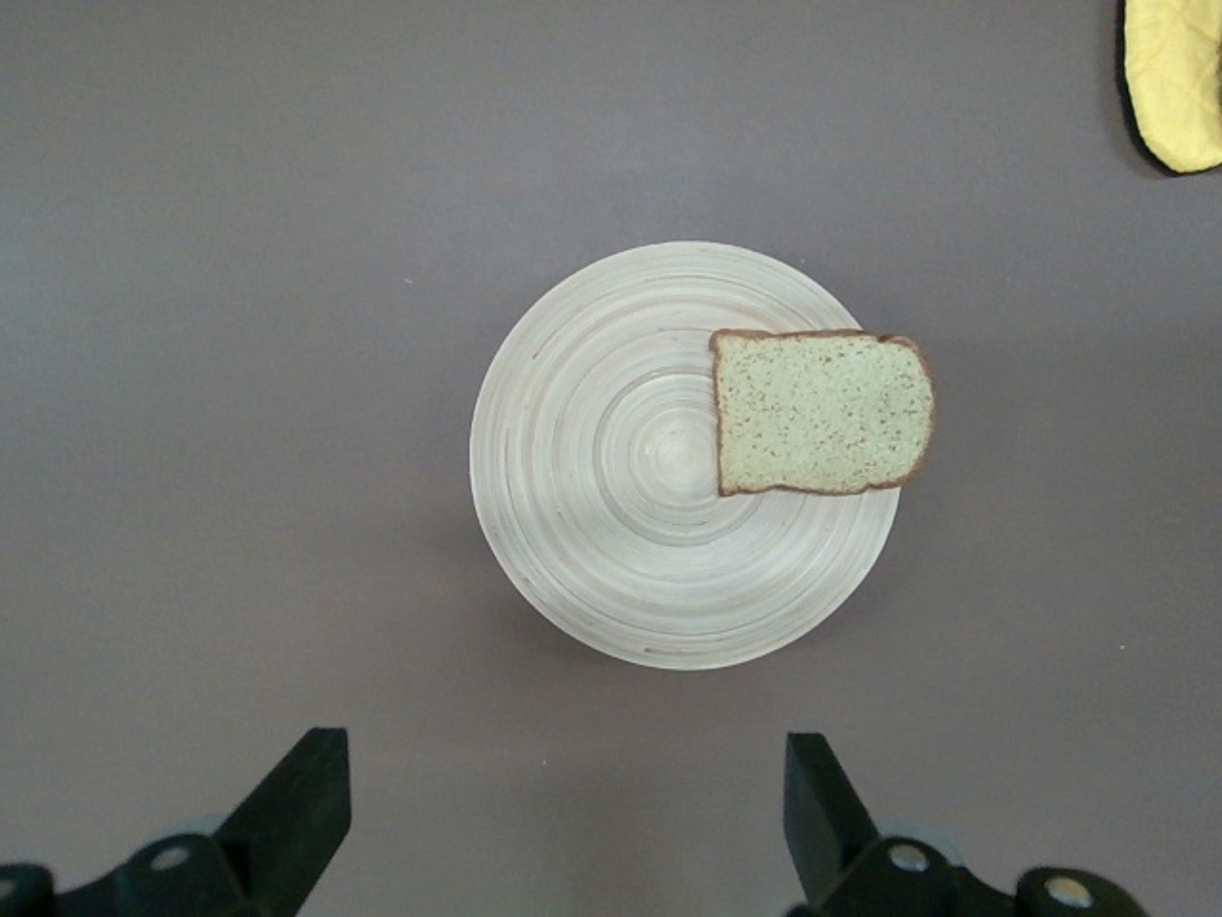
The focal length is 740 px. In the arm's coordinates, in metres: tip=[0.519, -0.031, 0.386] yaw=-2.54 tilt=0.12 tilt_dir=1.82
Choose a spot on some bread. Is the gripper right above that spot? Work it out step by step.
Bread: at (825, 411)
Going straight down, the gripper lands at: (624, 447)
Gap right in the image ~ 0.135 m
Gap up in the image ~ 0.029 m
Image right, in the arm's axes = (cos(yaw), sin(yaw)) = (cos(-2.54), sin(-2.54)) = (-0.824, -0.566)
Image up, in the arm's axes = (-sin(yaw), cos(yaw)) = (0.566, -0.824)
Move = gap right * image right + gap up * image up = 0.135 * (-0.824, -0.566) + 0.029 * (0.566, -0.824) = (-0.095, -0.100) m
Target = tip + move = (0.519, -0.031) + (-0.095, -0.100) = (0.424, -0.131) m
Distance to move = sqrt((-0.095)**2 + (-0.100)**2) = 0.138 m
Lined up (within 0.02 m)? 0.138 >= 0.02, so no
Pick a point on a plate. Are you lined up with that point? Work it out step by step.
Plate: at (604, 516)
Going straight down, the gripper lands at: (624, 447)
Gap right in the image ~ -0.015 m
Gap up in the image ~ -0.050 m
Image right, in the arm's axes = (cos(yaw), sin(yaw)) = (cos(-2.54), sin(-2.54)) = (-0.824, -0.566)
Image up, in the arm's axes = (-sin(yaw), cos(yaw)) = (0.566, -0.824)
Move = gap right * image right + gap up * image up = -0.015 * (-0.824, -0.566) + (-0.050) * (0.566, -0.824) = (-0.016, 0.050) m
Target = tip + move = (0.519, -0.031) + (-0.016, 0.050) = (0.503, 0.019) m
Distance to move = sqrt((-0.016)**2 + 0.050**2) = 0.052 m
Lined up (within 0.02 m)? 0.052 >= 0.02, so no
